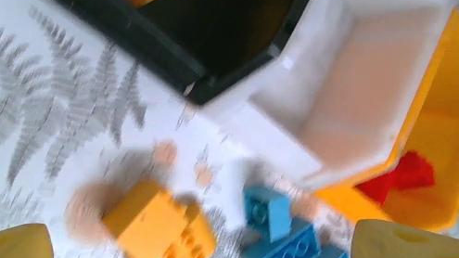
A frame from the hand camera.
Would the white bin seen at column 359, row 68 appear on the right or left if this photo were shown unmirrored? Right
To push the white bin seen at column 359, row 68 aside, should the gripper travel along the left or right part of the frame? Right
